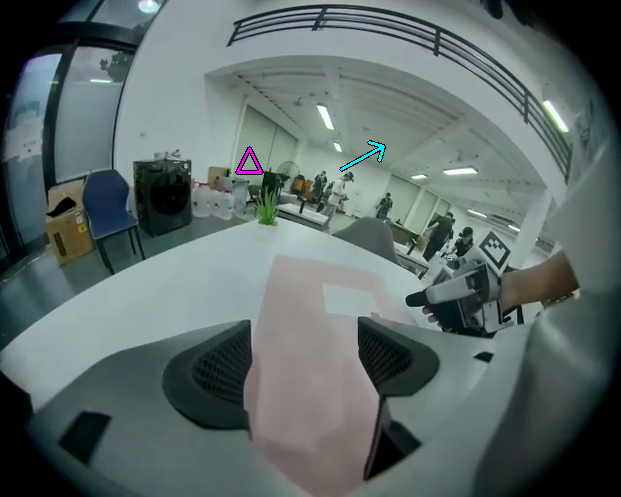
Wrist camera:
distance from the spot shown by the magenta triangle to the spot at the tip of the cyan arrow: 393 centimetres
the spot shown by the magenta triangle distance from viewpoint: 349 centimetres
